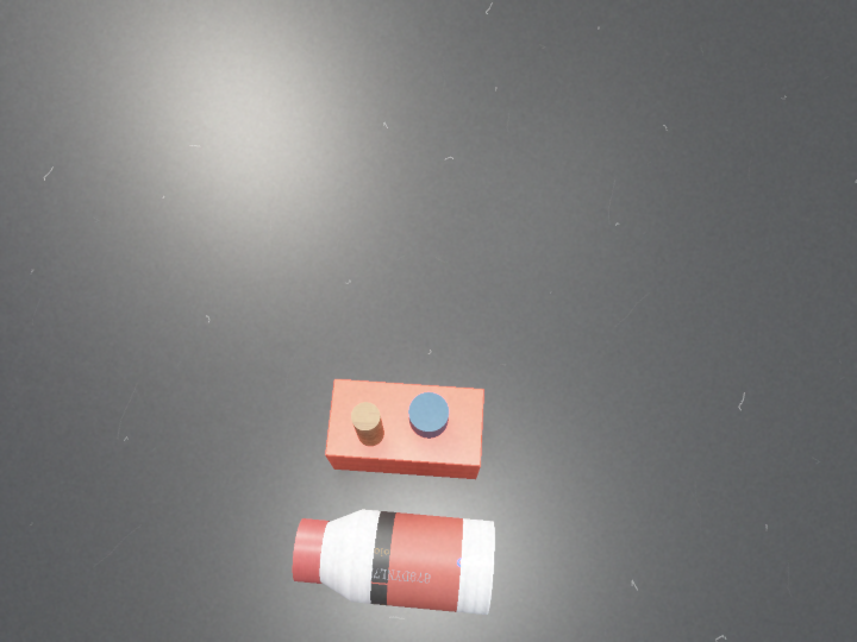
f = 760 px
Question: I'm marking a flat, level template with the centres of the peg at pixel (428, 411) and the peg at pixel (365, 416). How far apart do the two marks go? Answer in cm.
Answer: 3.0 cm

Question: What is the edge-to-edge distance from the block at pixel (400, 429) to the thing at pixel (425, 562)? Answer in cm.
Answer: 2.3 cm

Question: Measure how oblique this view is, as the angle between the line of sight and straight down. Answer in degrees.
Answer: 21 deg

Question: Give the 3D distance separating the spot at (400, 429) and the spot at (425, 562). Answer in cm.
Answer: 6.5 cm

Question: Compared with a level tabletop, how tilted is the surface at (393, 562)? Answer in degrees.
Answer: 9 deg

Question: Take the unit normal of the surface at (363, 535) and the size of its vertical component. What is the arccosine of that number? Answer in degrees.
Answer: 21 deg

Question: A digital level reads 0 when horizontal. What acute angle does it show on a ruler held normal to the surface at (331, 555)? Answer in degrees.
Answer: 63 deg

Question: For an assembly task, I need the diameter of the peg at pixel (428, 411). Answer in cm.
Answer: 2.0 cm

